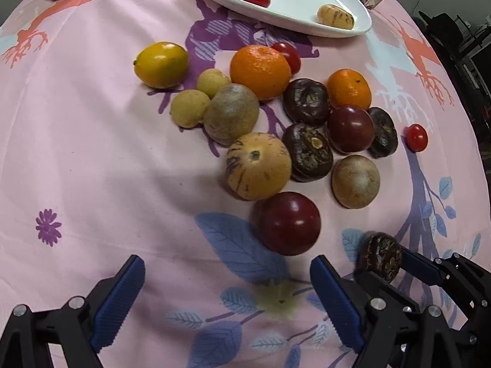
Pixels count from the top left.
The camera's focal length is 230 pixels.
Operator: From the viewpoint of someone looking back toward the camera, is the red cherry tomato near (417,139) left of the kiwi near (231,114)?
A: no
B: yes
Robot: B
Operator: To wedge a folded napkin into the gap between the red cherry tomato near (417,139) and the tan speckled fruit near (258,159), which side of the red cherry tomato near (417,139) should it go against, from the camera's view: left or right?
A: right
B: left
Robot: B
